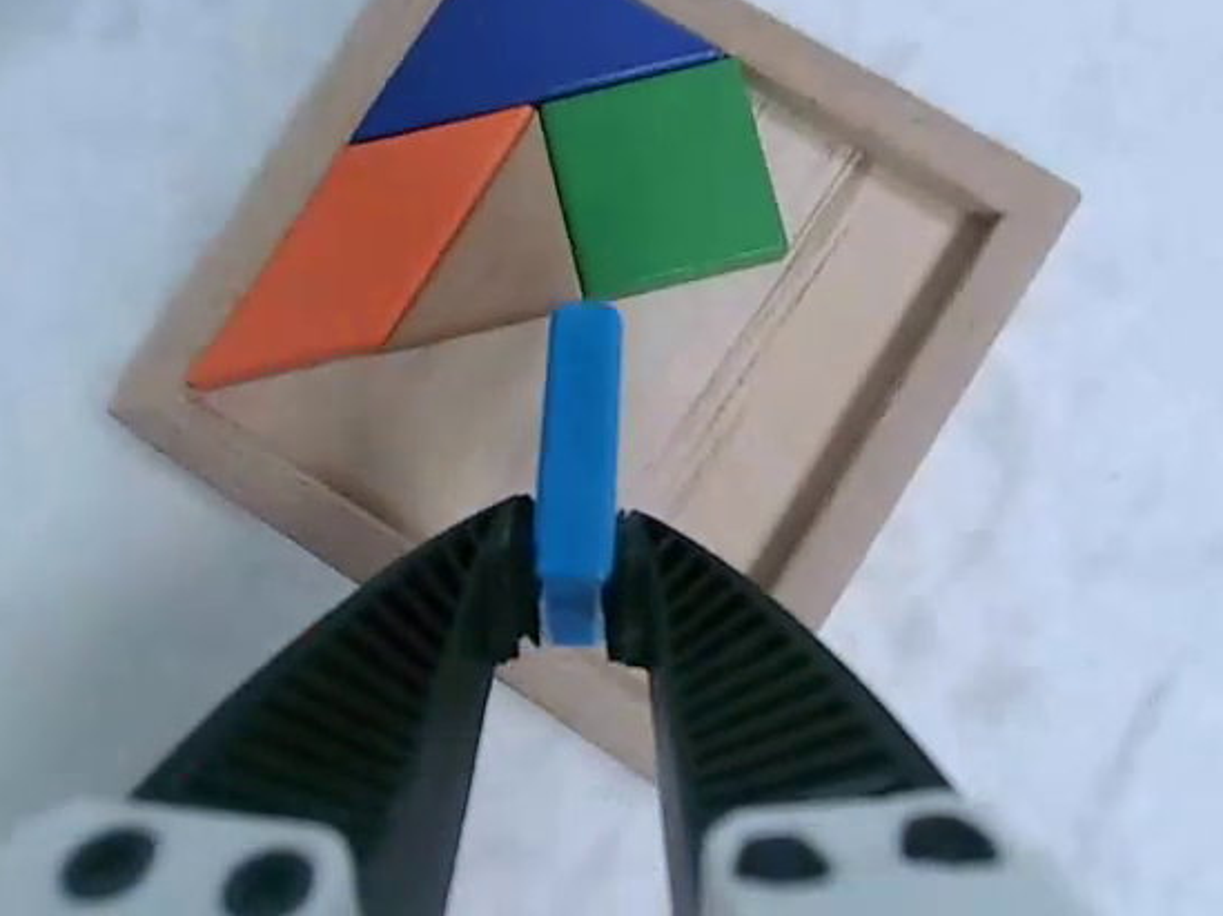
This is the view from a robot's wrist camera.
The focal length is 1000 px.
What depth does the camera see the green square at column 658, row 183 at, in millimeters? 180 millimeters.
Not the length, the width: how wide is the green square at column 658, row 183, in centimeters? 3.7 centimeters.
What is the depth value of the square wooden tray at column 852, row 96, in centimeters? 18.4 centimeters.
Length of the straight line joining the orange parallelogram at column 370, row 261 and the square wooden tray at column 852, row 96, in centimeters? 9.3 centimeters.
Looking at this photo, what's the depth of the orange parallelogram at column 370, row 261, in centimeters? 18.2 centimeters.
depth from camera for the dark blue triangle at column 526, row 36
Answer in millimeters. 184 millimeters.
